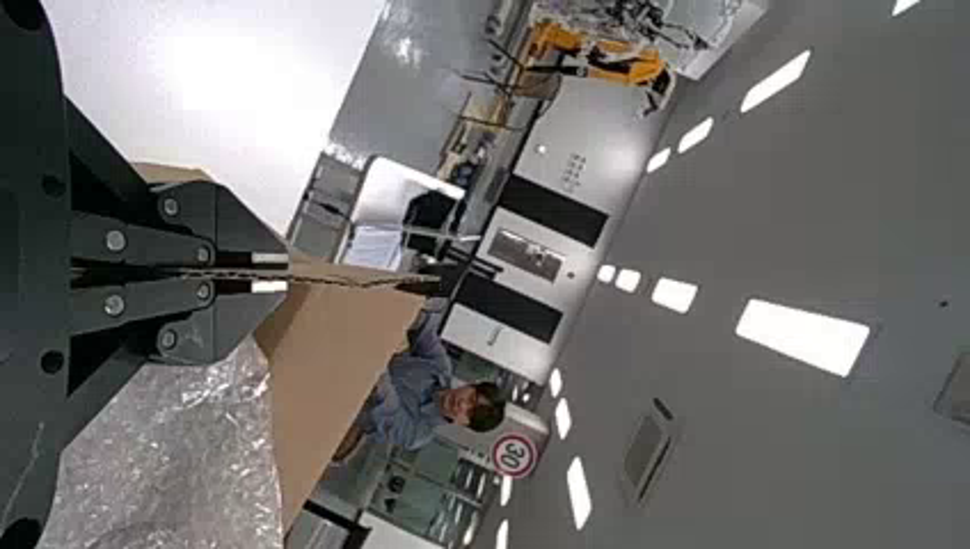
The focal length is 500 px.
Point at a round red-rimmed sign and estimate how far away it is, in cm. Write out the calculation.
Position in the image: (513, 451)
Edge pixels: (493, 456), (536, 456)
Span in the image = 536 − 493 = 43 px
Physical span ≈ 42.7 cm
Distance from the camera = focal length × physical span / span in the image = 500 × 42.7 / 43 = 496.5 cm
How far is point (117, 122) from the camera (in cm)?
30.1
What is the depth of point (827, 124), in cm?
368.3
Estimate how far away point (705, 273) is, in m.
4.75
